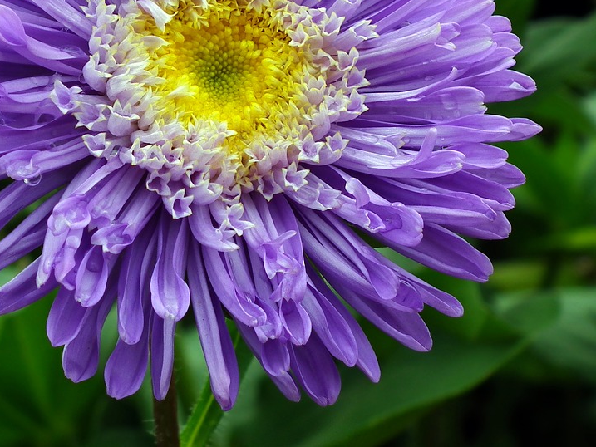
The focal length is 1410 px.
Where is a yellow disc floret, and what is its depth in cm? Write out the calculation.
Pixel: (219, 80)
Edges: (63, 109), (366, 32)
Size in pixels = sqrt((366 - 63)**2 + (109 - 32)**2) = 313 px
Physical size ~ 3.8 cm
Distance from the camera = focal length * physical size / size in pixels = 1410 * 3.8 / 313 = 17.1 cm
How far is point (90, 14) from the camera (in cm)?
16.6
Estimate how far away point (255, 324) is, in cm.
15.3
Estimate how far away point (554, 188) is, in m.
0.27
